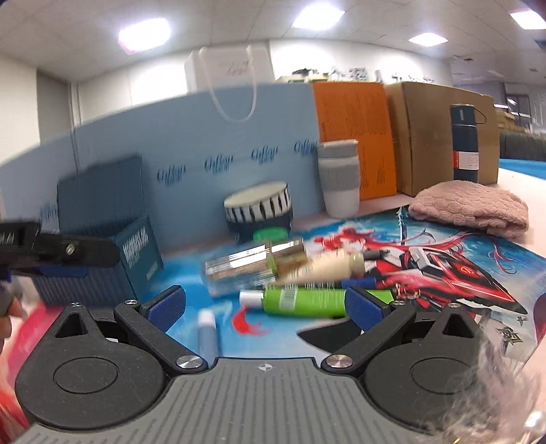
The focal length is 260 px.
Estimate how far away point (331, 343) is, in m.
0.196
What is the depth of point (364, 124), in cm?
52.4
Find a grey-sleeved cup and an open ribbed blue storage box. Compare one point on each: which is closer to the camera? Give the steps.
Grey-sleeved cup: pixel (340, 181), depth ≈ 45.0 cm
Open ribbed blue storage box: pixel (138, 257), depth ≈ 31.1 cm
Depths: 31.1 < 45.0
Closer to the camera: open ribbed blue storage box
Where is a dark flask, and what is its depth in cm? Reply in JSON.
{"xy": [466, 143], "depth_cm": 39.3}
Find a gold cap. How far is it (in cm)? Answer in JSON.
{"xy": [249, 270], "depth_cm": 28.1}
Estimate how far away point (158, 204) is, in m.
0.426
